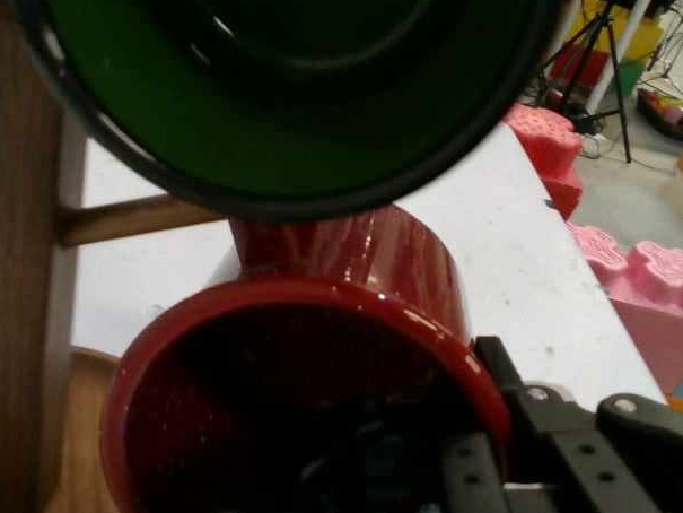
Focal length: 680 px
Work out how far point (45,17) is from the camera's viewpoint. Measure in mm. 113 mm
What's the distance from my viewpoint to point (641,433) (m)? 0.125 m
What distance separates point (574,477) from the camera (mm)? 102 mm
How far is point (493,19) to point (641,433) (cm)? 8.1 cm
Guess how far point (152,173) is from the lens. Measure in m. 0.123 m
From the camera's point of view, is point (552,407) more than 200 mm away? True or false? False
